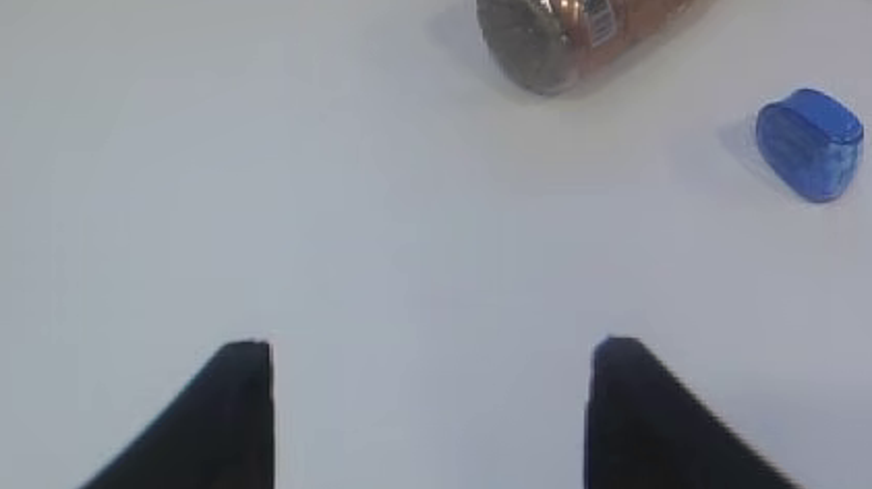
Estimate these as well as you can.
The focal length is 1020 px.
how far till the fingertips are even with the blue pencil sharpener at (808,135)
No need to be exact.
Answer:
Roughly 26 cm
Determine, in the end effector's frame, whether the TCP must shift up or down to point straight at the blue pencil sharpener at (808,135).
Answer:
Down
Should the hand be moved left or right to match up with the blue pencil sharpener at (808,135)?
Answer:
Right
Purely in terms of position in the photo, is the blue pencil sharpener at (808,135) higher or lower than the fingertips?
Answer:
Higher
